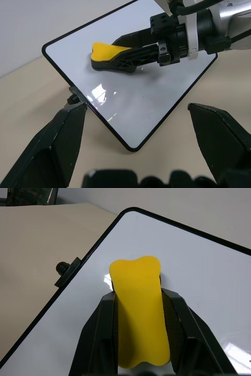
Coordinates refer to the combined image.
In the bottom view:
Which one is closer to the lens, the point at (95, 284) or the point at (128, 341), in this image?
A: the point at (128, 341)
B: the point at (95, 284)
A
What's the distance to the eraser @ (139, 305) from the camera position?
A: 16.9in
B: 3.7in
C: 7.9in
B
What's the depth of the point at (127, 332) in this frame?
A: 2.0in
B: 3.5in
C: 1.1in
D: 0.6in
B
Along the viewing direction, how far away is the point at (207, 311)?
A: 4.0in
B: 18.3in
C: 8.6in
A
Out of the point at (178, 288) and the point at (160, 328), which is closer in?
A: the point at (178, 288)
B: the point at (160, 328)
B
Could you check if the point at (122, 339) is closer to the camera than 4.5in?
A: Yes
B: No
A
